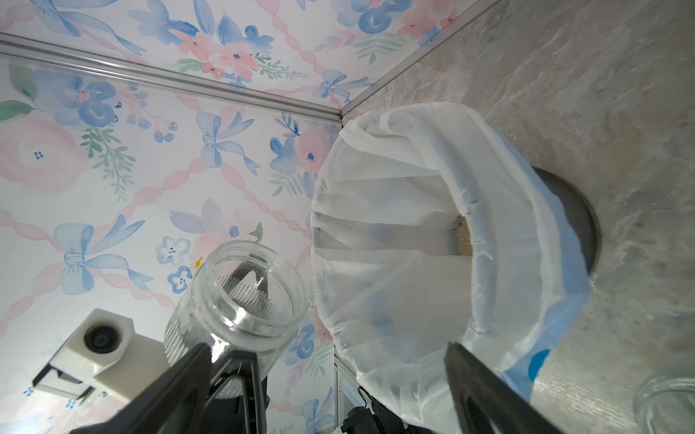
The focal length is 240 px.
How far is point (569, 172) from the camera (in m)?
0.304
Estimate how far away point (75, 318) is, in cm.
52.3
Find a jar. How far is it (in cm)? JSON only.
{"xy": [249, 279], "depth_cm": 17.1}
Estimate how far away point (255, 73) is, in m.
0.637
